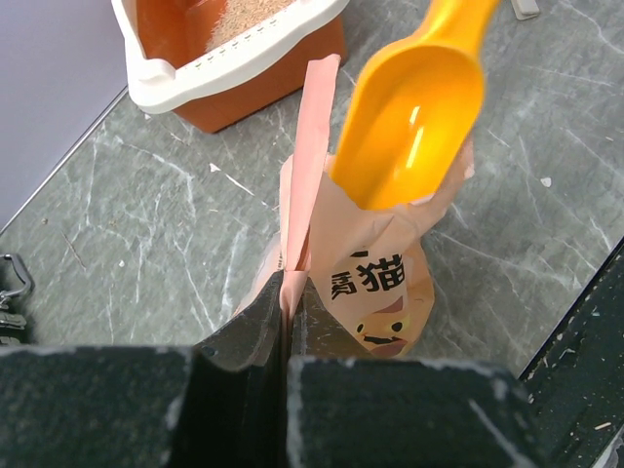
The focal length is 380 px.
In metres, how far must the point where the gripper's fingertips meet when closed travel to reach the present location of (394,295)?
0.082

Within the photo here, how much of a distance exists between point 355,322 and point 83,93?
0.678 meters

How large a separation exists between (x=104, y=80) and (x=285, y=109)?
1.259 ft

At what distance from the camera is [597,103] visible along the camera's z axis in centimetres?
35.7

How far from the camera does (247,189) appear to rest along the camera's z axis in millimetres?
477

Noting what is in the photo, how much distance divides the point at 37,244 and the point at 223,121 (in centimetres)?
36.5

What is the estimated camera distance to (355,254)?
7.02 inches

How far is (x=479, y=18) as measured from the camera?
153mm

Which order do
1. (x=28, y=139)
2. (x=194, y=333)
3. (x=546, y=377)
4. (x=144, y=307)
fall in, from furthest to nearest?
1. (x=28, y=139)
2. (x=144, y=307)
3. (x=194, y=333)
4. (x=546, y=377)

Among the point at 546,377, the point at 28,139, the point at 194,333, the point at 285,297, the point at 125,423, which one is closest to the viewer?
the point at 125,423

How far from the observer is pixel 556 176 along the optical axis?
346 mm

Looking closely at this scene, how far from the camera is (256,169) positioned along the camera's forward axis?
1.586ft

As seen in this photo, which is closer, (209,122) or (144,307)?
(144,307)

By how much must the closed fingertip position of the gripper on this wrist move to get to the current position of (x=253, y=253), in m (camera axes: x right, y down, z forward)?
(-0.060, 0.001, 0.288)

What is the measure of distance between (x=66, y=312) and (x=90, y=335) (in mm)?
64

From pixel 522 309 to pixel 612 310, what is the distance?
0.204ft

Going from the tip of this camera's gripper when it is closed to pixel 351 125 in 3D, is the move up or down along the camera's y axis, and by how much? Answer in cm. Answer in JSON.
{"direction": "up", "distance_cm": 7.2}

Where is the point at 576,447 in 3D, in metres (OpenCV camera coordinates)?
(0.189, 0.150, 0.269)

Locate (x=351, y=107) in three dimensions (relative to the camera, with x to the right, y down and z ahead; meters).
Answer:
(0.019, -0.061, 0.181)

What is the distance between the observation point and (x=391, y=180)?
0.198 meters

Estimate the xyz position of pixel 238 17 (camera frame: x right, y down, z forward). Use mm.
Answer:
(-116, -352, 607)

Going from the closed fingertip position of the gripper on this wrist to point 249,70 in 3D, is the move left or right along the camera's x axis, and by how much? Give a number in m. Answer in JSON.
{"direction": "left", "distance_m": 0.060}

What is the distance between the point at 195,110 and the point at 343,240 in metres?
0.381

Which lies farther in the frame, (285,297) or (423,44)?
(423,44)

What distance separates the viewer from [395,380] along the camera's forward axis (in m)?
0.032

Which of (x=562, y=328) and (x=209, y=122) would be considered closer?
(x=562, y=328)

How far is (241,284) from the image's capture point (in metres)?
0.427
